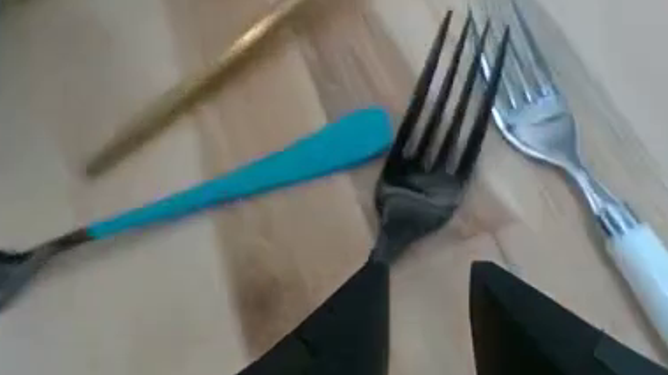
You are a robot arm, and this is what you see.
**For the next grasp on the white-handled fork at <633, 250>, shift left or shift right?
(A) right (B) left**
A

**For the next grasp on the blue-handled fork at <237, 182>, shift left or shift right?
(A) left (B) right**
A

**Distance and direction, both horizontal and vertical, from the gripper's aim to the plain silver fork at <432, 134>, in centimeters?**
0.7 centimetres right, 0.8 centimetres up

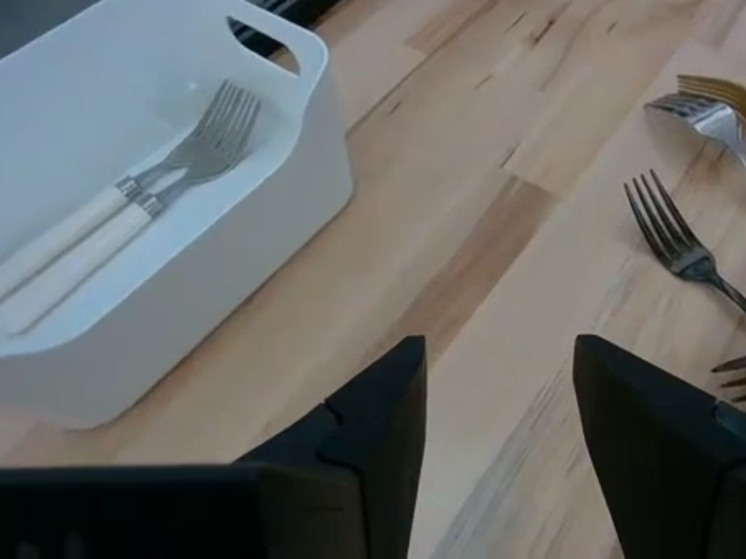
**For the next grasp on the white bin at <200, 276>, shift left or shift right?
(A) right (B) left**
B

